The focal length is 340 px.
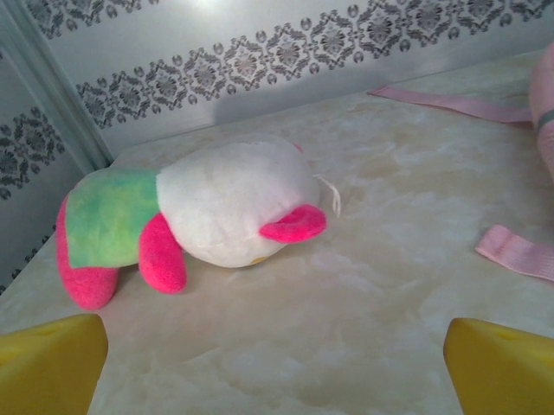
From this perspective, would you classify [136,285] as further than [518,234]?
Yes

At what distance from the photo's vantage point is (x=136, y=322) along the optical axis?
0.235 meters

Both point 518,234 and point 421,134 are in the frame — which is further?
point 421,134

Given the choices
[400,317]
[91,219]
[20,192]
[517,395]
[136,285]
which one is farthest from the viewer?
[20,192]

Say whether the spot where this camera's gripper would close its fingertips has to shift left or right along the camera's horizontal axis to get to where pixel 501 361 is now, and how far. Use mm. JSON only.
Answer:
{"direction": "right", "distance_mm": 49}

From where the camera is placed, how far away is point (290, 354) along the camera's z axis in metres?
0.187

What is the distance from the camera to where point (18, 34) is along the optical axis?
1.436ft

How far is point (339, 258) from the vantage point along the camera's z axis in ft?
0.769

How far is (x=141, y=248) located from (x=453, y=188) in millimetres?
233

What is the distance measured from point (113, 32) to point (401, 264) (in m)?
0.462

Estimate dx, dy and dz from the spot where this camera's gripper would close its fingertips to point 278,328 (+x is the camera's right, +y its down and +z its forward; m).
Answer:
(0.003, 0.036, 0.109)

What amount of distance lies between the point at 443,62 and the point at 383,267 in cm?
36.3

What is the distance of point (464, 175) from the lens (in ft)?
0.882

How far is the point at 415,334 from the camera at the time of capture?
0.583ft

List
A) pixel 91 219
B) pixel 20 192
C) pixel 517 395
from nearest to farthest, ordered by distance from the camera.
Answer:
pixel 517 395 → pixel 91 219 → pixel 20 192

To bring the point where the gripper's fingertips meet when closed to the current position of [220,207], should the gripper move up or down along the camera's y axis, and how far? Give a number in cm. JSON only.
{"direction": "up", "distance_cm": 3.6}

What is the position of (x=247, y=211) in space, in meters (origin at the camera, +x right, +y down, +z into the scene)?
(-0.014, 0.001, 0.202)

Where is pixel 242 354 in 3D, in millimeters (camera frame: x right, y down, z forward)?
(-16, 83, 195)

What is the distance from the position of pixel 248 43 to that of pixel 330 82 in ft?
0.403

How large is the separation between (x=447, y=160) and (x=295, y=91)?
256 millimetres

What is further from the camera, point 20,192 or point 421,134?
point 20,192

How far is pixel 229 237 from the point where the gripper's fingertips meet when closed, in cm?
11.3

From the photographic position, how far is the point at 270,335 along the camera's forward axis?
7.88 inches

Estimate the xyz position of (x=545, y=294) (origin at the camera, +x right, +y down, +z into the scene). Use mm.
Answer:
(143, 44, 176)

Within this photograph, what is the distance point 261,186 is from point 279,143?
4.5 centimetres

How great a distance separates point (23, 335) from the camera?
7.7cm

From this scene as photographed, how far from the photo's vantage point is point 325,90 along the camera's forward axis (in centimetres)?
47.8
